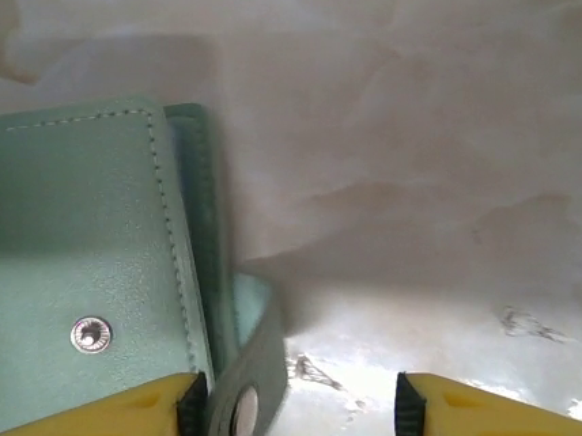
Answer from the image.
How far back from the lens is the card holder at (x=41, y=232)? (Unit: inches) 4.5 in.
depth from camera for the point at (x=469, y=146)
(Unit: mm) 118 mm.
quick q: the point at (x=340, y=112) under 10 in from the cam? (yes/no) Yes.
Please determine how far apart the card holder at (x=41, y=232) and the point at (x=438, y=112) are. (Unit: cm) 9.0 cm.
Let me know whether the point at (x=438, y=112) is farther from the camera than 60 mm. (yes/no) Yes.
